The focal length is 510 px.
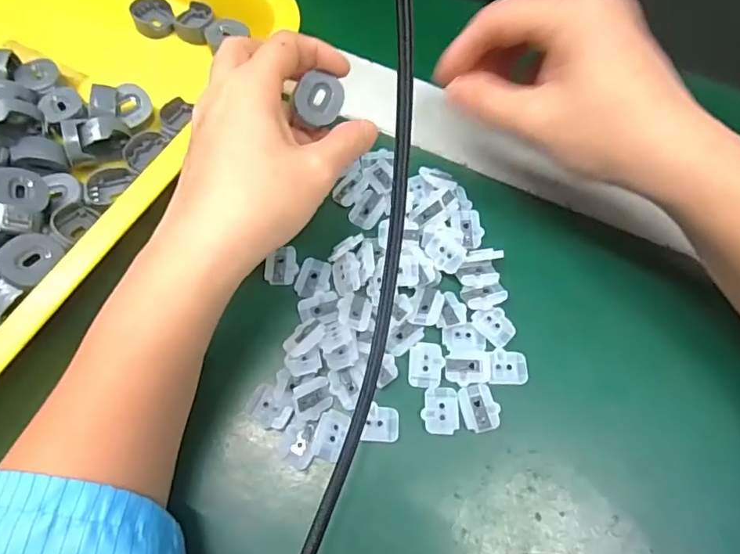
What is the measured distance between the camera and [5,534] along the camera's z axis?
162 mm

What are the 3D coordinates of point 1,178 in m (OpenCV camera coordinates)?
(-0.184, -0.049, 0.246)

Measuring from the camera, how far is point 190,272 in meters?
0.190

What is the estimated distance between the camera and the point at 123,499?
0.178 m

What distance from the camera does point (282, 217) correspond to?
207 millimetres

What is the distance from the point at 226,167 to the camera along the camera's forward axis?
0.206m

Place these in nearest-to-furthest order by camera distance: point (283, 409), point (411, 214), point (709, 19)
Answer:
point (283, 409), point (411, 214), point (709, 19)

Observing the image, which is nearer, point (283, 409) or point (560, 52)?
point (560, 52)

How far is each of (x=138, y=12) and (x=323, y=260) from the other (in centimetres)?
22.0

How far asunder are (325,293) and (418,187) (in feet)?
0.274

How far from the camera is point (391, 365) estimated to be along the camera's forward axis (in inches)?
9.79

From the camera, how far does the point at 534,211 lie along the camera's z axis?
0.292 meters

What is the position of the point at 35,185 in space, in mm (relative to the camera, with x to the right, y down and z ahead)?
(-172, -47, 254)

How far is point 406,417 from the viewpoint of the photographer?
24.9 cm

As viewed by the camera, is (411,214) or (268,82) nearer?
(268,82)

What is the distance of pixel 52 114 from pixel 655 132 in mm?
307

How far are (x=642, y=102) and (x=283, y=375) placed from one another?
0.636 feet

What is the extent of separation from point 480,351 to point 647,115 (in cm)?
12.5

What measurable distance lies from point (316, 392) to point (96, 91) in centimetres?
20.8

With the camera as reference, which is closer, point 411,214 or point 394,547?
point 394,547

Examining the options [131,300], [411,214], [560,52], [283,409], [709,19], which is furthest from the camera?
[709,19]

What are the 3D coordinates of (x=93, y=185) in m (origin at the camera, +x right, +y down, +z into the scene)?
(-0.153, -0.051, 0.275)

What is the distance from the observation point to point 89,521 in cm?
16.9
